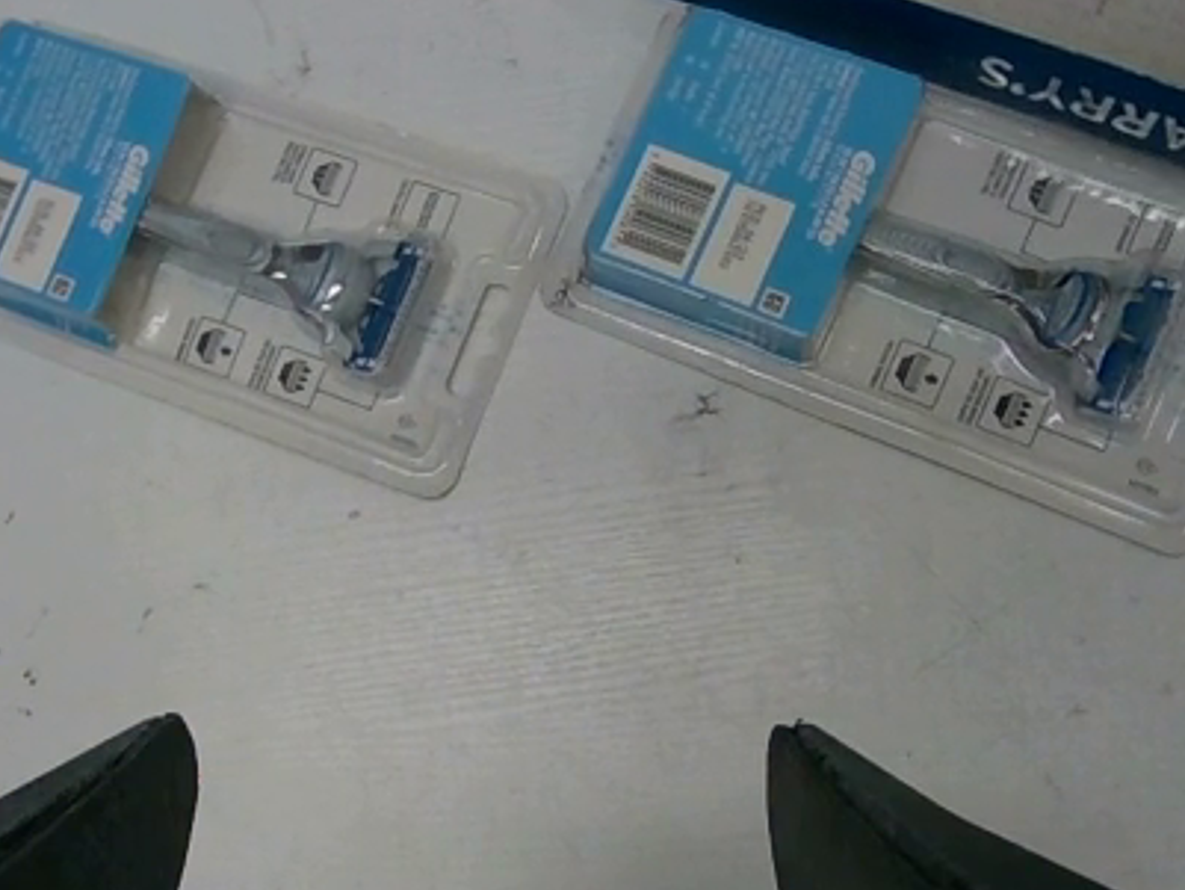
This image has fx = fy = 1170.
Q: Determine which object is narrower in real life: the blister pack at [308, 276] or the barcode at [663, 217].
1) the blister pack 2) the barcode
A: 2
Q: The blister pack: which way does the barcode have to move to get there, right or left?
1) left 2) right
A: 1
